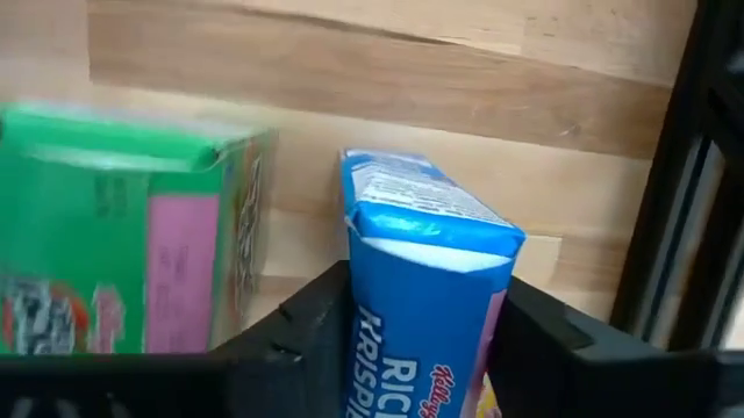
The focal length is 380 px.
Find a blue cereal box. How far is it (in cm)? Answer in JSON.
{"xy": [433, 244], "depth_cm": 7.5}
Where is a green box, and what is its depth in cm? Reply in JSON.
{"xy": [130, 189], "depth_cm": 6.4}
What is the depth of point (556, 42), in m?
0.200
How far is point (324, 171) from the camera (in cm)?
19.3
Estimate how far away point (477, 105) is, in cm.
20.0
